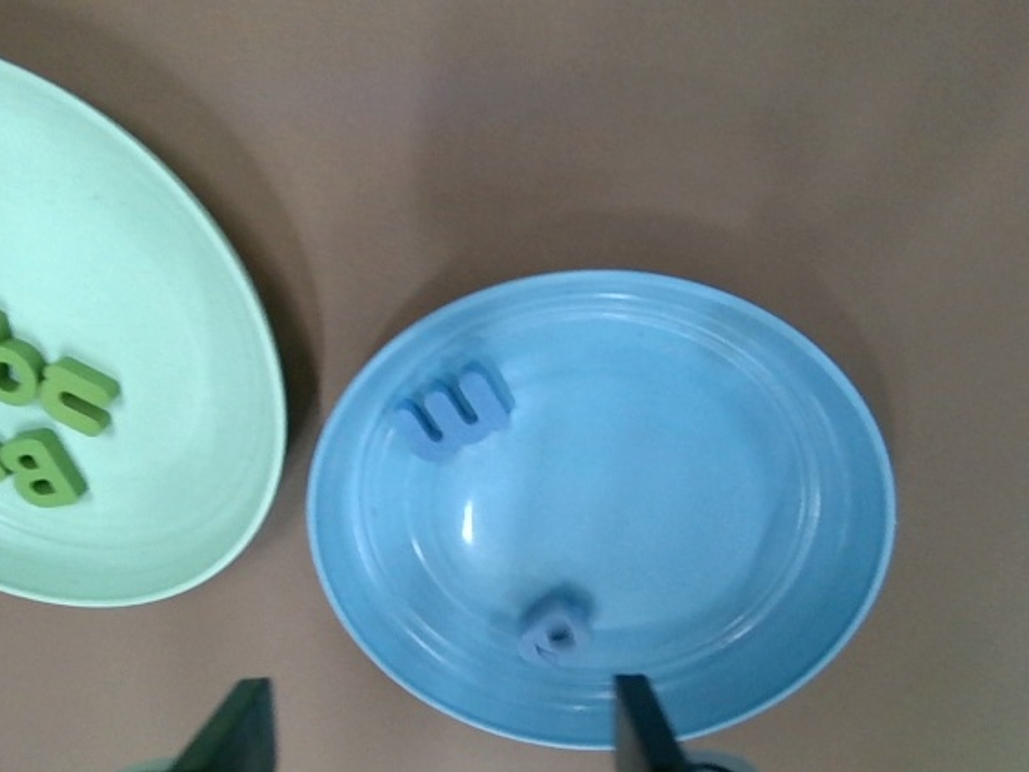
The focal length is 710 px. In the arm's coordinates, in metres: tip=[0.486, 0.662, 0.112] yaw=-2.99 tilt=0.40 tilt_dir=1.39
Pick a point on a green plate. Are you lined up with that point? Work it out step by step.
Green plate: at (42, 217)
Where the gripper would land: (496, 466)
Offset right in the image ≈ -0.149 m
Offset up in the image ≈ 0.086 m
Image right, in the arm's axes = (cos(yaw), sin(yaw)) = (cos(-2.99), sin(-2.99)) = (-0.989, -0.151)
Image up, in the arm's axes = (-sin(yaw), cos(yaw)) = (0.151, -0.989)
Move = offset right × image right + offset up × image up = -0.149 × (-0.989, -0.151) + 0.086 × (0.151, -0.989) = (0.160, -0.063) m
New position = tip + move = (0.486, 0.662) + (0.160, -0.063) = (0.646, 0.599) m
Length of the move = √(0.160² + (-0.063)²) = 0.172 m
Lined up (within 0.02 m)? 0.172 ≥ 0.02, so no
